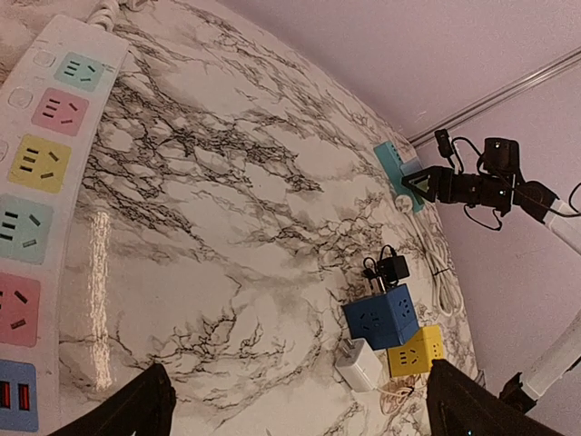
A crop window starts centred on the image; to bring it closer to the power strip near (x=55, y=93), should it slide left or right? Answer: Left.
If pixel rows were numbered from the bottom of the photo upward, which of the power strip or the blue cube socket near (x=384, y=318) would sit on a lower-numbered row? Answer: The blue cube socket.
In a depth map where nearer surfaces are rendered brighter, which of the blue cube socket near (x=384, y=318) or the power strip would appear brighter? Answer: The power strip.
In a horizontally flipped copy of this photo, which side would the blue cube socket near (x=384, y=318) be on compared with the power strip, left or right? Answer: Left.
If a detector's box slid from the blue cube socket near (x=384, y=318) onto the yellow cube socket near (x=41, y=161) by mistake, did it slide right or left? Answer: Left.
If the blue cube socket near (x=384, y=318) and the power strip swapped places, would the blue cube socket near (x=384, y=318) end up closer to the camera than it is now? Answer: Yes.
